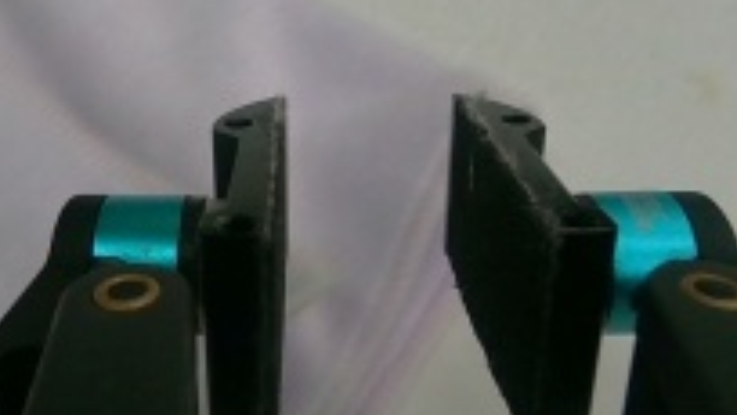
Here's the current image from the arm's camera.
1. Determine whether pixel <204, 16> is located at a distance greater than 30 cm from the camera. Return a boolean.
false
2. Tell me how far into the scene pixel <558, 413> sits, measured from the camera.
about 8.3 cm
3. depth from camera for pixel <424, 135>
about 18.9 cm
